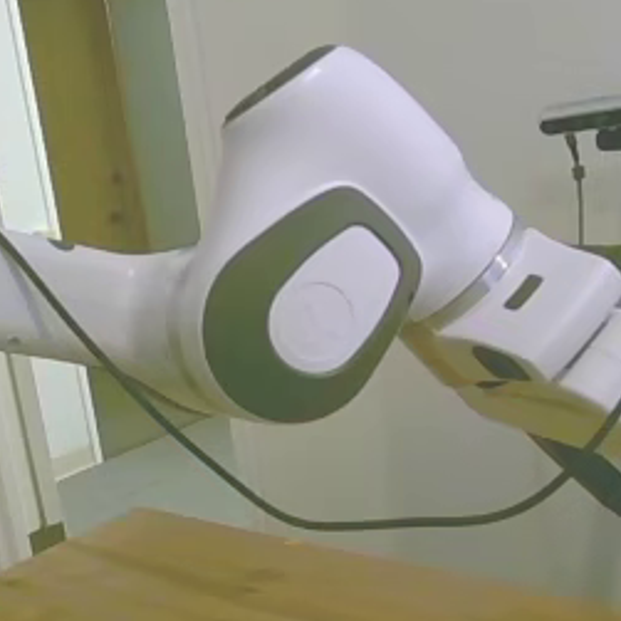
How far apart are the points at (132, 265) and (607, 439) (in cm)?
26.3
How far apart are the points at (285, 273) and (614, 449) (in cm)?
19.8
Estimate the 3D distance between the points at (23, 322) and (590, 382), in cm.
27.7
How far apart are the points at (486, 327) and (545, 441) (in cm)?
16.1
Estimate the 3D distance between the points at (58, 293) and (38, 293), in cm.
1.0
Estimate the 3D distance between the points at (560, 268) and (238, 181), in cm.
15.6
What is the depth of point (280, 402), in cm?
43.0
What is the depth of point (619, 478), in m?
0.61
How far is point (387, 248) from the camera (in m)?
0.43
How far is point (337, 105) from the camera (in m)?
0.44
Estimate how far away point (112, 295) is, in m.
0.52
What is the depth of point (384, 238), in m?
0.43
